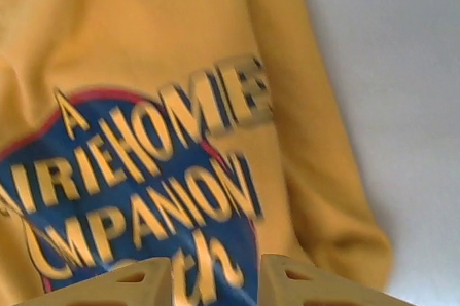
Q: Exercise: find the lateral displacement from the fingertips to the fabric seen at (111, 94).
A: 47 mm left
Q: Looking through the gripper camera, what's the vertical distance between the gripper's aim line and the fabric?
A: 5 mm up
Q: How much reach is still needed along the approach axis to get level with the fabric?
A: 98 mm
